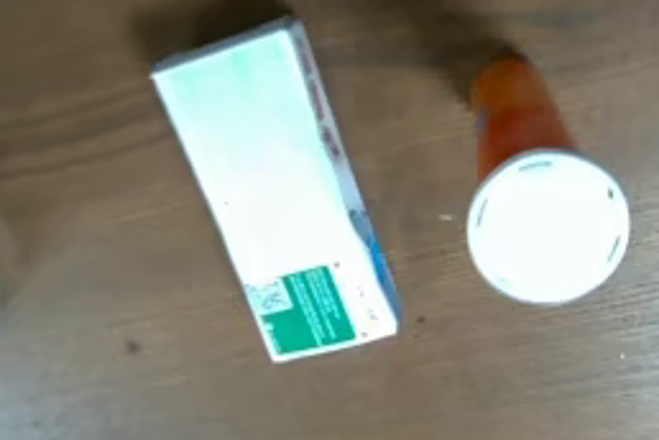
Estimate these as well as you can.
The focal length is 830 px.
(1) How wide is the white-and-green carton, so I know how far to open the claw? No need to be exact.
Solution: About 52 mm, judging by the image.
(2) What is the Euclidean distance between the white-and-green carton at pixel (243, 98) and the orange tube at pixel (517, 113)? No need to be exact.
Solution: Somewhere around 102 mm.
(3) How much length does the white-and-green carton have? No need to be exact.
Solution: I'd put the white-and-green carton at 122 mm.
